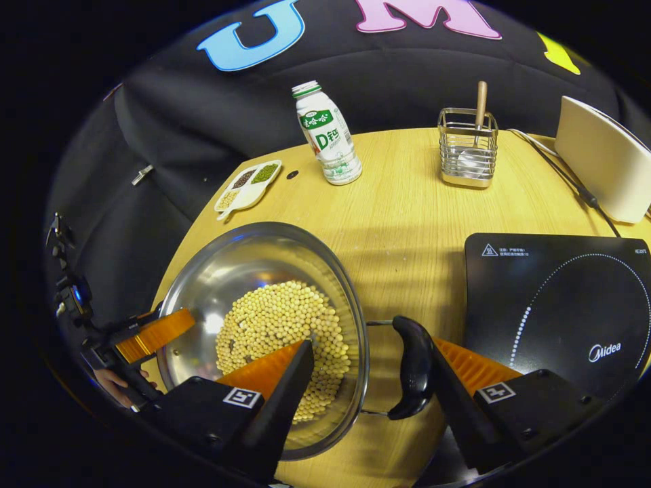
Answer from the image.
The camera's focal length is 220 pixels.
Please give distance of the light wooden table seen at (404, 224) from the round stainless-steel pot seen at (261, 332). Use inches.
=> Just about 9 inches.
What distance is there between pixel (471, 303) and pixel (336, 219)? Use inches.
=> The distance is about 9 inches.
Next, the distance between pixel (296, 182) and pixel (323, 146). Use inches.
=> 6 inches or so.
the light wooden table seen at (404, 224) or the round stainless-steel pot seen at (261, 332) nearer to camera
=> The nearer one is the round stainless-steel pot.
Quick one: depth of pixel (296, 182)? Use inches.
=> Roughly 17 inches from the viewpoint.
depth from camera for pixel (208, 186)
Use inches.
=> About 29 inches.
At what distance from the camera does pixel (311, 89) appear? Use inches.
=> The camera is 9 inches from pixel (311, 89).
